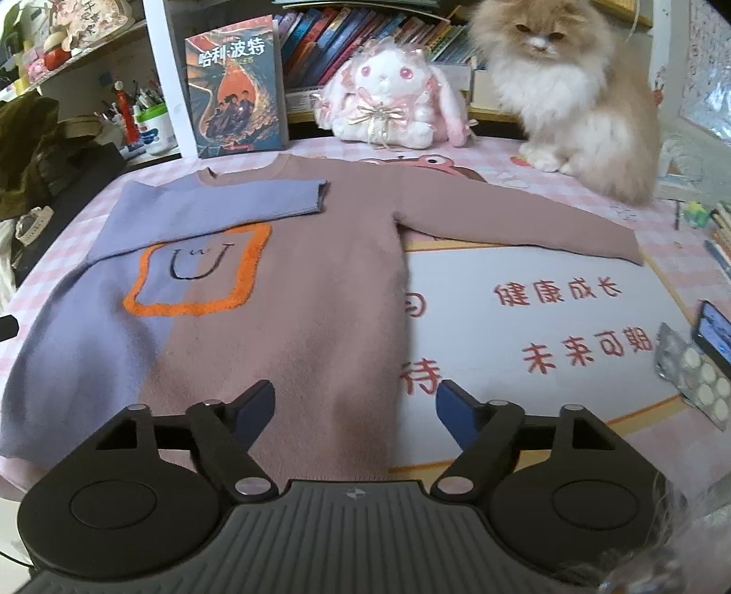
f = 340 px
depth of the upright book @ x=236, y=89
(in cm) 44.7 cm.
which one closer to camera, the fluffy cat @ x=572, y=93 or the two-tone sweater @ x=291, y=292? The two-tone sweater.
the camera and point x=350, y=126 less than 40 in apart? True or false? True.
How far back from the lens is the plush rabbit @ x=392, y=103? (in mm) 440 mm.
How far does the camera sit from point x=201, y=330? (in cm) 23.9 cm.
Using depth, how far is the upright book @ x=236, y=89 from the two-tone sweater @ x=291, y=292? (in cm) 40.0 cm.
